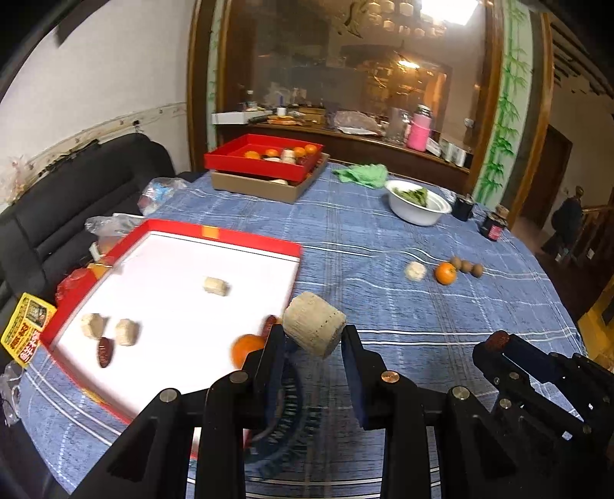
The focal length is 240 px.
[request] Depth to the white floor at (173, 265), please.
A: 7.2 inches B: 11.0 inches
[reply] B
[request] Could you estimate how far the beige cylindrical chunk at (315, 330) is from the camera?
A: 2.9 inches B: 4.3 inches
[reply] B
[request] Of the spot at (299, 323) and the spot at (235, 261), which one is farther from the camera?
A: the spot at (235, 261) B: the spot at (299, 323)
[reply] A
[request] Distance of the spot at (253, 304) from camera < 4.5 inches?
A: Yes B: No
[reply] B
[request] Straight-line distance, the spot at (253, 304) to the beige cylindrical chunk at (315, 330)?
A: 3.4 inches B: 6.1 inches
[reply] B
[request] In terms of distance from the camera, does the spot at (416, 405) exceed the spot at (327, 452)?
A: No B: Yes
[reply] A
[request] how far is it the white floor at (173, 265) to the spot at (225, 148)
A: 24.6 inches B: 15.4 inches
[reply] B
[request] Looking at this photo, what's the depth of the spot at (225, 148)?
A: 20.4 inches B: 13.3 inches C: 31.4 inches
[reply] A
